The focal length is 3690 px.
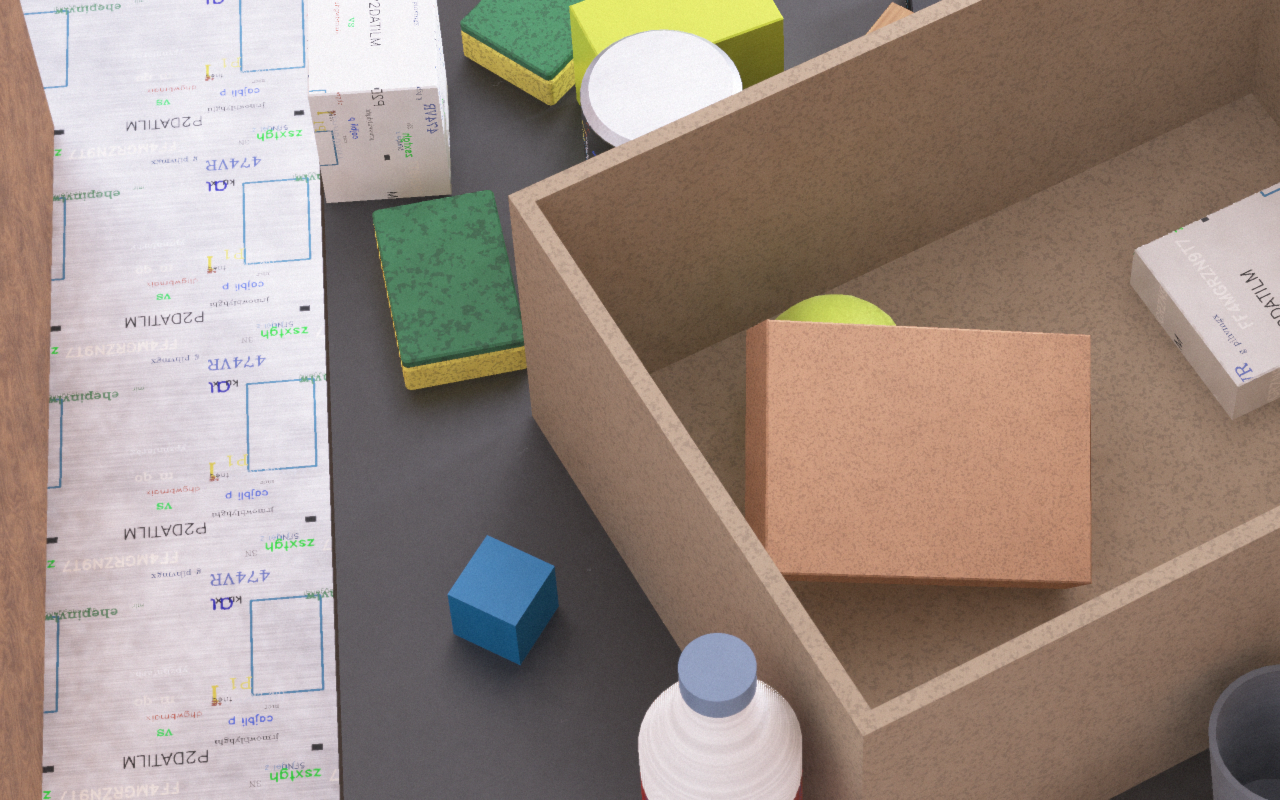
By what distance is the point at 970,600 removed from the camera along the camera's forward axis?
1.645 m

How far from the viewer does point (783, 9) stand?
6.045 ft

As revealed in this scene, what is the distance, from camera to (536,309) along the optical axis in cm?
161.3

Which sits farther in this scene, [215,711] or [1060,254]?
[215,711]

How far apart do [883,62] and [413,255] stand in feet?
0.838

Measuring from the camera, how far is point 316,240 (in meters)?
2.616

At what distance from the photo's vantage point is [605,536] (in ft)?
5.494

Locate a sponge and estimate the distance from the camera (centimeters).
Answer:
(450, 289), 172.3 centimeters

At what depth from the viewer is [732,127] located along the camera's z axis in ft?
5.251

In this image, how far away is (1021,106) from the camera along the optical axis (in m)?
1.704

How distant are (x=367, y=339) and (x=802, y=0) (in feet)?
0.954

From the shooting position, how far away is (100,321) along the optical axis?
2.583 m

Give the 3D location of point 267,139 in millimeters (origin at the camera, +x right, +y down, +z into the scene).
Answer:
(-269, -188, 2668)

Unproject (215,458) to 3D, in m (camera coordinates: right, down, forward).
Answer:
(-0.290, 0.040, 2.516)

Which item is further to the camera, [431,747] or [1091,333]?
[1091,333]

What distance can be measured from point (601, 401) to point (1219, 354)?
0.299 metres

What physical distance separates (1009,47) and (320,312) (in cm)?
100.3

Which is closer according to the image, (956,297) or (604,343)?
(604,343)
